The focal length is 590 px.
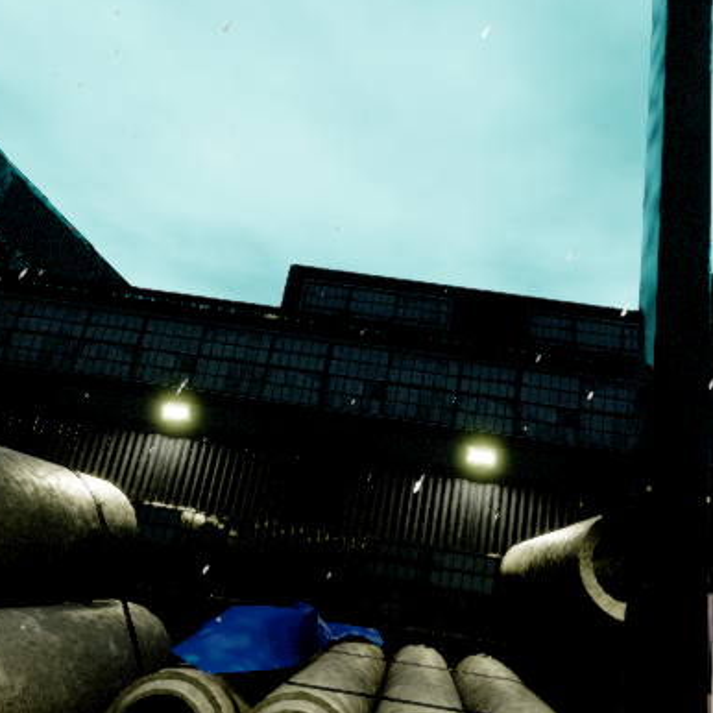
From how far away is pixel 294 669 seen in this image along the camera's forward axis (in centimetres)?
764

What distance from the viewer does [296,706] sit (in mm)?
4741

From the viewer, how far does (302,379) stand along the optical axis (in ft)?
39.7

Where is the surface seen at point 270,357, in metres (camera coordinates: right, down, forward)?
(-1.67, 0.09, 12.35)

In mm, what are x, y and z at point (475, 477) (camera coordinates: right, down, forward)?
(2307, 2340, 10889)

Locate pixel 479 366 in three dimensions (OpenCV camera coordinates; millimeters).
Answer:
(2555, 258, 11846)

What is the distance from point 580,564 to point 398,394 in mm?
6711

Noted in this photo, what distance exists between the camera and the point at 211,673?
5.04 m

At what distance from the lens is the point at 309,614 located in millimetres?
6602

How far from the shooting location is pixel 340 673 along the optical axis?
6.09 metres

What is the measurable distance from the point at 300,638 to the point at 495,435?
607cm

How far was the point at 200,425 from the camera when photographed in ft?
38.7

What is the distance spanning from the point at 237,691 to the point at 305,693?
2.98ft

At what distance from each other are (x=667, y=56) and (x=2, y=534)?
7.18 metres

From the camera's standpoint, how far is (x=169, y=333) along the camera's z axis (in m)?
12.8

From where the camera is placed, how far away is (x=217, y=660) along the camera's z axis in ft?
17.3

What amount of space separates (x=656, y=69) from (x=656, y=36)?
0.19 meters
